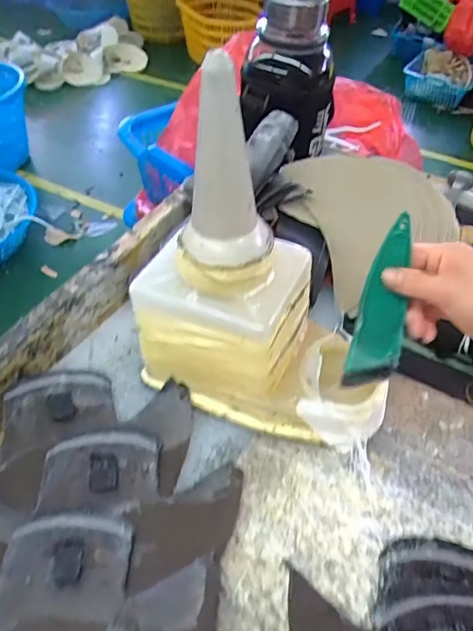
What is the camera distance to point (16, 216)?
5.801ft

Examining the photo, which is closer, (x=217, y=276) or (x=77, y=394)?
(x=217, y=276)

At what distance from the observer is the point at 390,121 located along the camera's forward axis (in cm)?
98.3

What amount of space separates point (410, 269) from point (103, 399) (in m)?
0.278

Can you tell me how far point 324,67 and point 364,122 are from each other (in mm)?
531

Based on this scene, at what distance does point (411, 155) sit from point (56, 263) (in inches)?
49.12

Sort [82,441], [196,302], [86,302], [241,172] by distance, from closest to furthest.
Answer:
[241,172]
[196,302]
[82,441]
[86,302]

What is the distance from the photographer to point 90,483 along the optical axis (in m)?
0.393

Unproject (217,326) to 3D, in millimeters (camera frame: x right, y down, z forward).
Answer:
(-14, 8, 362)

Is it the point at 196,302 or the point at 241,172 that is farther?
the point at 196,302

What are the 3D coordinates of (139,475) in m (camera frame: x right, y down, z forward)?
(-0.075, 0.125, 0.393)

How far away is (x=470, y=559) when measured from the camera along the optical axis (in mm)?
347

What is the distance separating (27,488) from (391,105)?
3.060 ft

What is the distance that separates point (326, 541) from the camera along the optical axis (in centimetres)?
36.3

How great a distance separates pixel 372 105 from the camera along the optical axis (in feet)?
3.331

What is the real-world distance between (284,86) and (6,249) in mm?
1442

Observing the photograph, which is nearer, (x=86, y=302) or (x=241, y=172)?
(x=241, y=172)

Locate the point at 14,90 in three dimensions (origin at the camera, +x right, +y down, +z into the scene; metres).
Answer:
(-0.931, -0.943, 2.110)

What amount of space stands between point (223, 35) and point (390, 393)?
2.509 m

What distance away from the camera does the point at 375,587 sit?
1.118 ft

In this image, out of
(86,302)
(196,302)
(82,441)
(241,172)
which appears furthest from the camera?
(86,302)

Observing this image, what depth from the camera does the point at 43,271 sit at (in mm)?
1746

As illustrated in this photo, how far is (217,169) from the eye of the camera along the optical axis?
321mm
